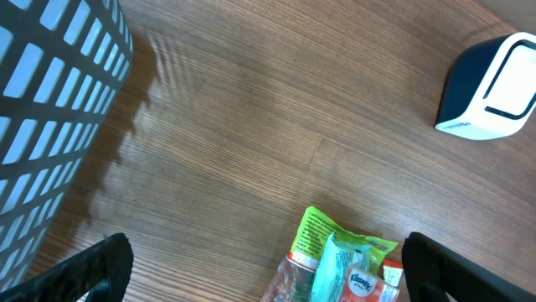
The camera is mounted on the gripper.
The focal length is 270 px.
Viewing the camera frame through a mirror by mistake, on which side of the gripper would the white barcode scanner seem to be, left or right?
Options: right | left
left
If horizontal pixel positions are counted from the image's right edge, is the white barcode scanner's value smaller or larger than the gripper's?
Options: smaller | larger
smaller
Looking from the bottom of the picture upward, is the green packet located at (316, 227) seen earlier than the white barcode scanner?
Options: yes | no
yes
